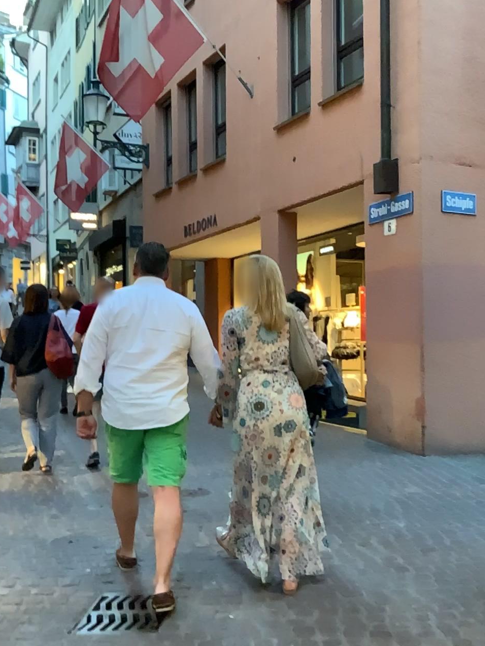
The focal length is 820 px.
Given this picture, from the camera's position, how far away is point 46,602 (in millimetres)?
3930

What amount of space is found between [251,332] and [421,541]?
1.65m

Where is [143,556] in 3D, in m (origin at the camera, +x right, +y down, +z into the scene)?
(-0.48, 1.14, 4.03)

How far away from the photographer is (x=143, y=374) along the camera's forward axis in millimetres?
3993

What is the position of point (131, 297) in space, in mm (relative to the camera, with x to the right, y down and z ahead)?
(-545, -126, 4088)

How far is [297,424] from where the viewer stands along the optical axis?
4.10 m

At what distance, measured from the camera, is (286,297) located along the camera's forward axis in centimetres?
424

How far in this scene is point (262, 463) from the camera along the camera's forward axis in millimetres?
4119

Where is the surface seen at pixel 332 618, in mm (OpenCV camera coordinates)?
(398, 1308, 3614)

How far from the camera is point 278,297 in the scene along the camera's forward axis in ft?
13.8

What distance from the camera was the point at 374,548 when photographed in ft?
15.1

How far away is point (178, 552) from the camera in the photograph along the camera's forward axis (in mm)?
4679

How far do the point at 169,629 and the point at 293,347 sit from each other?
146 centimetres

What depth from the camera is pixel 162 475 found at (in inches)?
157
